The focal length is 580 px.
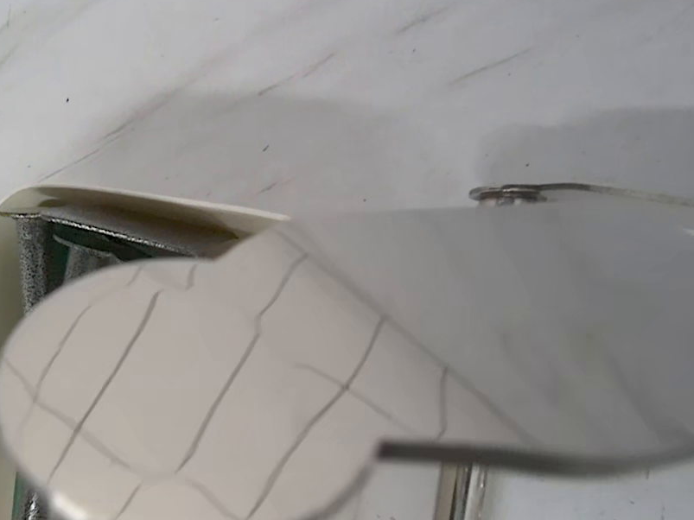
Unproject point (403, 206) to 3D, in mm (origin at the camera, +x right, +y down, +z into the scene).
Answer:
(24, -24, 334)

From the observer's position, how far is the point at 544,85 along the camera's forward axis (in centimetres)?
32.5

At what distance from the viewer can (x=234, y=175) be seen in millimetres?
365

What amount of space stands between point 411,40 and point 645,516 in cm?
23.4

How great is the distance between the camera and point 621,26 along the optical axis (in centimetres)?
32.0

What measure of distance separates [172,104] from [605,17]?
0.746 ft

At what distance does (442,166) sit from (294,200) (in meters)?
0.078

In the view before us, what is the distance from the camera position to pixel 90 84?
0.412 m

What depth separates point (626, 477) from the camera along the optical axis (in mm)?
285

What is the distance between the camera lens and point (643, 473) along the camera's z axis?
28.8 centimetres

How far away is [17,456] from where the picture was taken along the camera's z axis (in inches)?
2.38

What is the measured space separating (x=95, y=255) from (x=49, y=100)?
196 millimetres

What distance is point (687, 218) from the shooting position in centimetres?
30.1

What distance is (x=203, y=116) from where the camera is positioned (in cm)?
37.8

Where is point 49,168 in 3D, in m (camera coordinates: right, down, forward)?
(-0.224, -0.070, 0.415)

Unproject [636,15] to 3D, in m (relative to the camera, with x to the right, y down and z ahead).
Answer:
(0.113, -0.093, 0.319)
